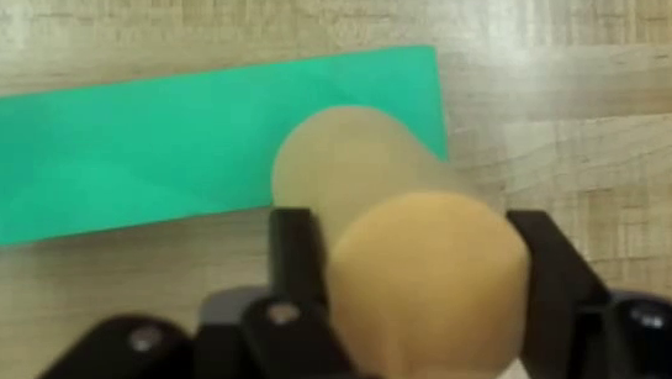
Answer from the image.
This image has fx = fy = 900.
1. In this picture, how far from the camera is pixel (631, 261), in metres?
I'd say 0.350 metres.
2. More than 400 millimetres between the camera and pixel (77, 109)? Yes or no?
no
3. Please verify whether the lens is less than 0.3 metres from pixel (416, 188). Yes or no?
yes
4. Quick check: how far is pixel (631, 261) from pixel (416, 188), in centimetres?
Approximately 21.8 centimetres.
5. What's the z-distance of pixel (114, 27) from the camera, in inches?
11.6 inches, roughly.
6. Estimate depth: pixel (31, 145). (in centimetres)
Looks like 21.7 centimetres.
